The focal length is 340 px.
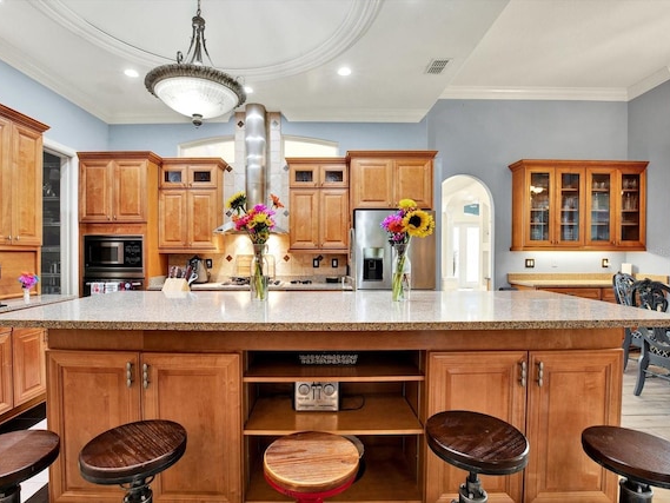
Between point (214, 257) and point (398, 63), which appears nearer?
point (398, 63)

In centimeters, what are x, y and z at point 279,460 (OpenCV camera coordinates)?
(-18, 68, 111)

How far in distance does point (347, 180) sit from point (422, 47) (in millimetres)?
1656

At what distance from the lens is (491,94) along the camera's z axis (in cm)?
498

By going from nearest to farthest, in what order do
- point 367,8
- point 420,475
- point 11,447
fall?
point 11,447 < point 420,475 < point 367,8

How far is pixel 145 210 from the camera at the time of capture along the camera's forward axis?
4003 mm

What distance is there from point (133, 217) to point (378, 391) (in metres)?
3.57

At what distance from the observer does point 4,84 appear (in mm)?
3070

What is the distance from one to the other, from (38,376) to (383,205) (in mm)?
3744

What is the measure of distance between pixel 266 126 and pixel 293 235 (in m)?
1.56

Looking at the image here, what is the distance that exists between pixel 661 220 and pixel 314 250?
14.7 feet

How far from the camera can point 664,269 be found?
456 cm

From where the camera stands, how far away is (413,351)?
186 cm

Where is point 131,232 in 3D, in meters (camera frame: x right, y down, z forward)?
(-2.46, -0.23, 4.04)

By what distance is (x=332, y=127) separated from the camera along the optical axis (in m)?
4.68

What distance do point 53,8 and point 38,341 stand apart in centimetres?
267

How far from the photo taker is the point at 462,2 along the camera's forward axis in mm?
2530

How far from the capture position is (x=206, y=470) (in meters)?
1.56

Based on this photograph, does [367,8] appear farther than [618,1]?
No

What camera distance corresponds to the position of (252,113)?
4404mm

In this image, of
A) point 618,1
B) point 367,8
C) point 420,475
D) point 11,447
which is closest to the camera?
point 11,447

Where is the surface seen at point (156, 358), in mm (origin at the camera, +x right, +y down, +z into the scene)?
(-819, 489, 1540)
